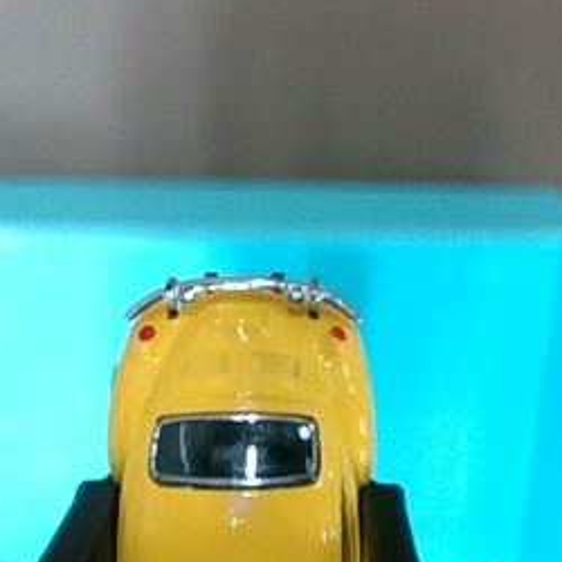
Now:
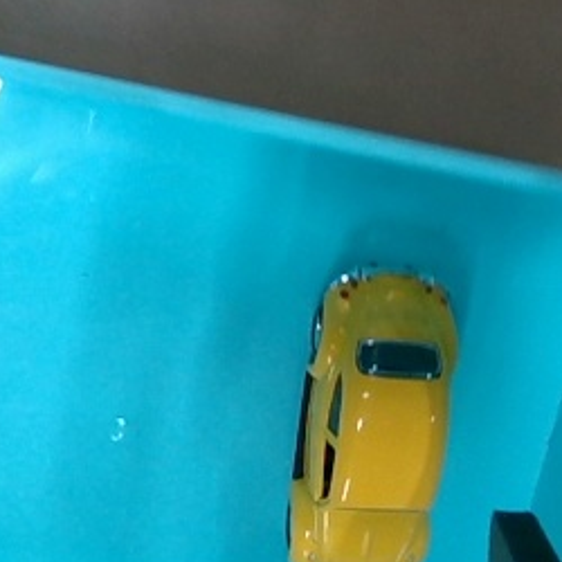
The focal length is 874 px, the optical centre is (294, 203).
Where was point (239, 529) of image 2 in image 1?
hidden
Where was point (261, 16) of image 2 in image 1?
[249, 103]
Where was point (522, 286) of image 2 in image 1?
[492, 279]
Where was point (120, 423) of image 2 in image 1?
hidden
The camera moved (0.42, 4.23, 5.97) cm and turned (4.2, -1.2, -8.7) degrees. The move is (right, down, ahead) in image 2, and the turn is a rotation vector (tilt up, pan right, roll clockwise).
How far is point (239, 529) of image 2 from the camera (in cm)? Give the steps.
Match in image 1: hidden, so can't triangulate
Depth by eye ≈ 29.9 cm
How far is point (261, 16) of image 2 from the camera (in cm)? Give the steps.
Match in image 1: (249, 103)
Lens distortion: small
Corrected for the turn = (249, 103) rotated by (-4.2, 1.2, 8.7) degrees = (278, 163)
Disparity in y = 163 - 16 = 147 px
Pixels from centre = 163 - 203 = -40 px
Depth = (focal length * move down - pixels from centre * move ahead) / disparity = (874 * 4.23 - (-40) * 5.97) / 147 = (3697.02 - (-238.8)) / 147 = 3935.82 / 147 = 26.8 cm
